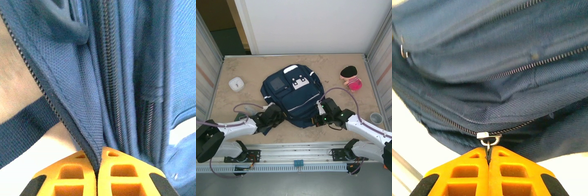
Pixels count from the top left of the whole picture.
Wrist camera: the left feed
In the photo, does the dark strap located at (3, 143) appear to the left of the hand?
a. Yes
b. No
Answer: a
